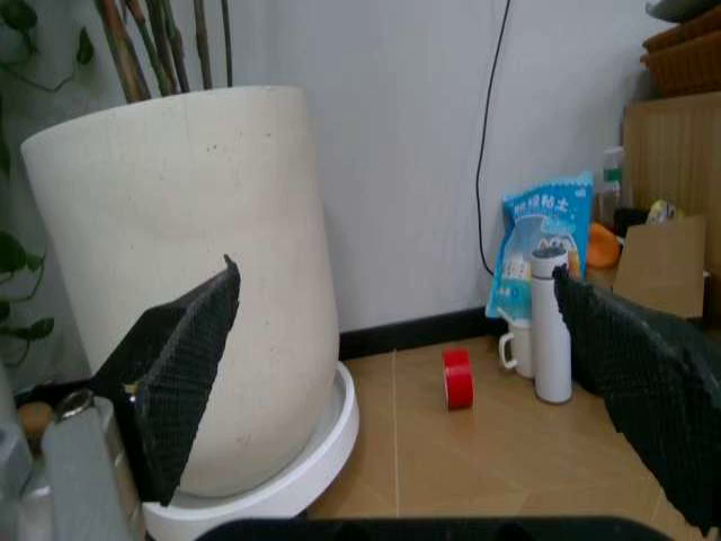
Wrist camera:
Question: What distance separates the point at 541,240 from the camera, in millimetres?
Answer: 782

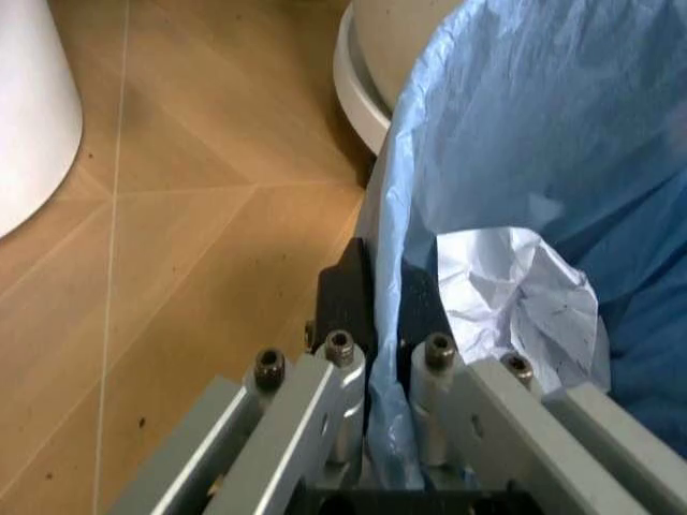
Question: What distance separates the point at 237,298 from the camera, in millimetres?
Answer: 468

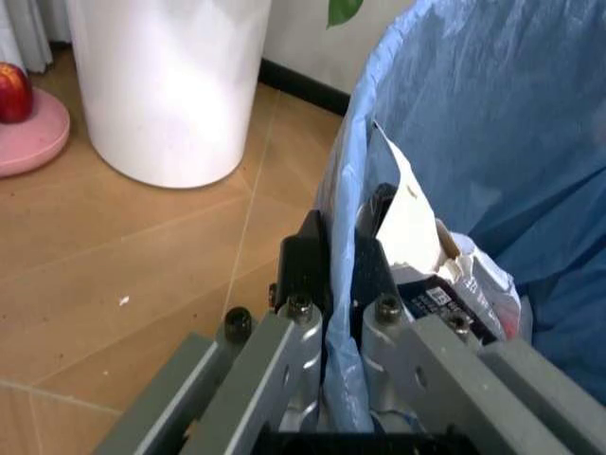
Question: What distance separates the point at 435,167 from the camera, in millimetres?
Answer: 199

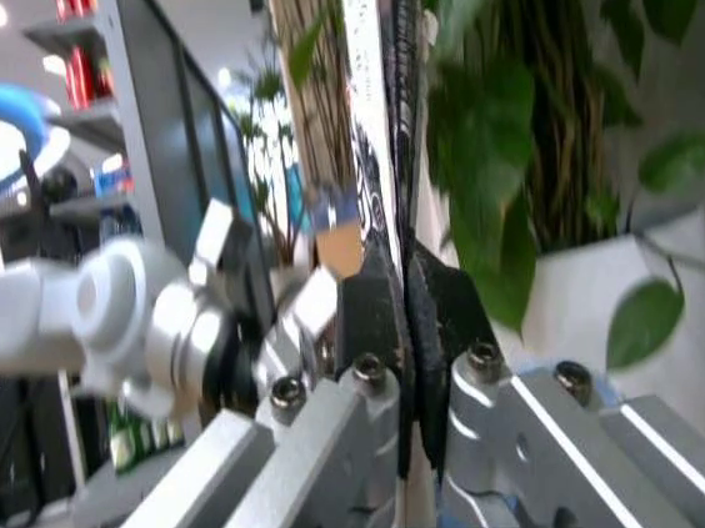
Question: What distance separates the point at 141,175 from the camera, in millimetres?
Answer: 1163

